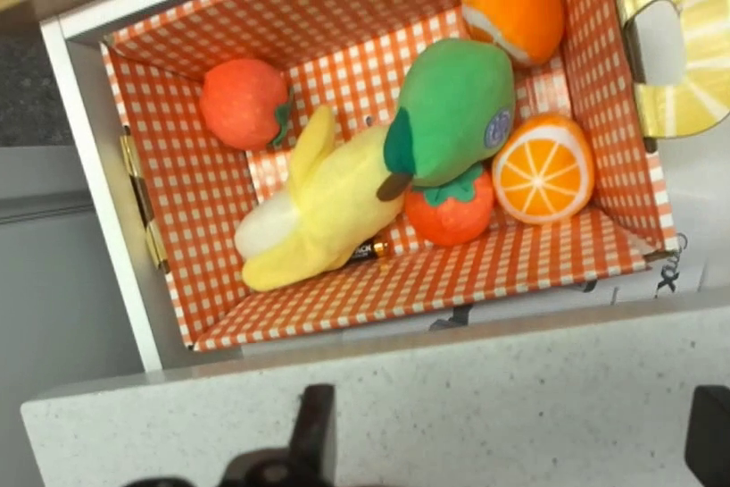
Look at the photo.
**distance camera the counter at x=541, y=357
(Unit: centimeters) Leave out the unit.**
26.5

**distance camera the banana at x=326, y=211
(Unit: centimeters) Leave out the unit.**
38.5

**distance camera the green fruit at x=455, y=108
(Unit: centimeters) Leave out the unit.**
33.6

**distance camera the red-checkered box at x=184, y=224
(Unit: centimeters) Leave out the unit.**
39.4

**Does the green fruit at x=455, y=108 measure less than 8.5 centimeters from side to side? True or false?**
true

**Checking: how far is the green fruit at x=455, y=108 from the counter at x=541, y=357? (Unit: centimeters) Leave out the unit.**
14.6

